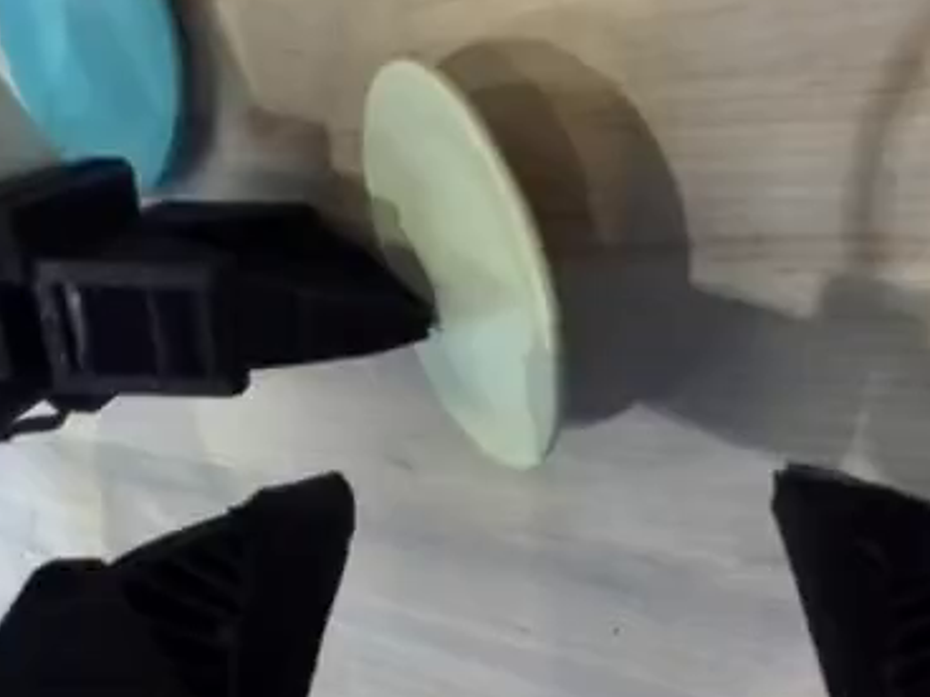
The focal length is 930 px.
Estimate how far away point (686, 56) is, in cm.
22.4
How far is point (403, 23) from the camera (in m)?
0.268
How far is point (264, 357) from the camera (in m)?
0.262
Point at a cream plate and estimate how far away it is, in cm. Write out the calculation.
Location: (466, 251)
Opposite edges: (398, 61), (538, 465)
Size in the image = √((538 − 398)² + (465 − 61)²) = 428 px
Physical size ≈ 10.9 cm
Depth = focal length × physical size / size in the image = 930 × 10.9 / 428 = 23.7 cm
